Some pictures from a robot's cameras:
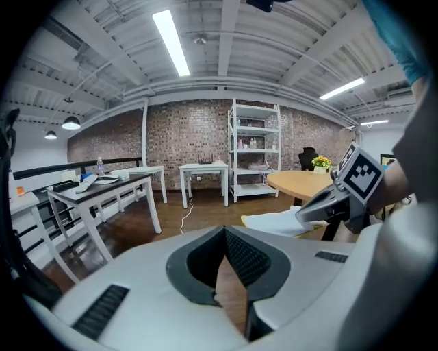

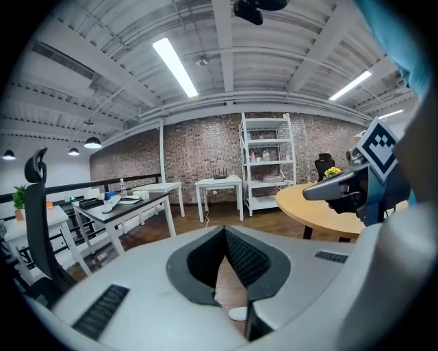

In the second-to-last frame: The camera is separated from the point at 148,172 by 4.5 feet.
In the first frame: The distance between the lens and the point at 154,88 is 5.7 feet.
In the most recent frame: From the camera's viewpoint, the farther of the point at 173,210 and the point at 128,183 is the point at 128,183.
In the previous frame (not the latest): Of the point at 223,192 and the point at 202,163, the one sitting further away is the point at 223,192.
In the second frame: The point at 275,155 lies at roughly 7.9 feet from the camera.
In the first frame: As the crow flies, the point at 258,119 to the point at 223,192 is 6.6 feet.
